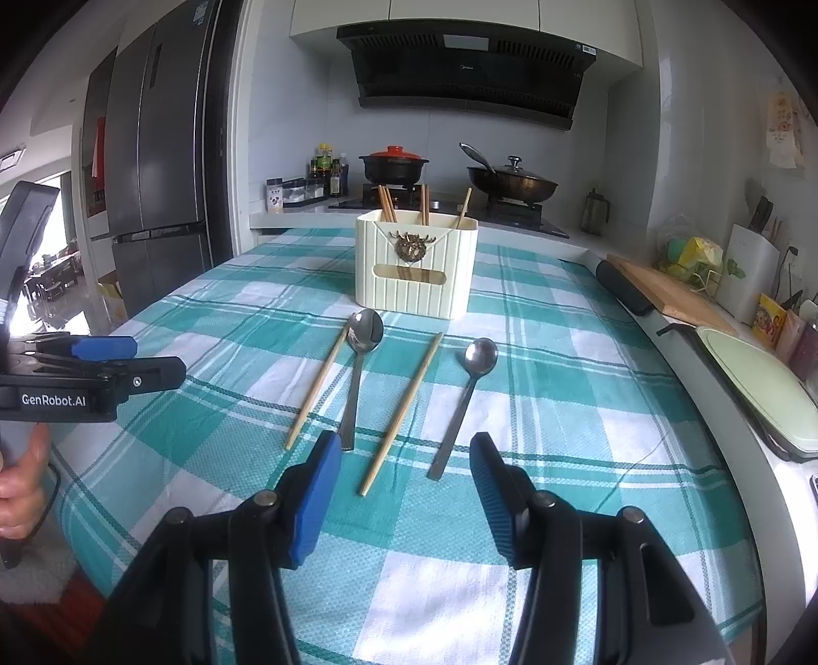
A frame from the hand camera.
**Which is farther away in this picture, the fridge seen at (166, 167) or the cream utensil holder seen at (433, 285)? Return JSON.**
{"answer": "fridge"}

**Set the gripper width for the cream utensil holder seen at (433, 285): how wide is it? Give it in inches. Return JSON.**
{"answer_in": 6}

**From this vantage point, how far off is the small spoon seen at (364, 335)? Give it in inches. Return JSON.**
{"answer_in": 14}

**What's the distance from my viewpoint to the steel spoon seen at (481, 354)? Give it in inches. Return JSON.**
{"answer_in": 13}

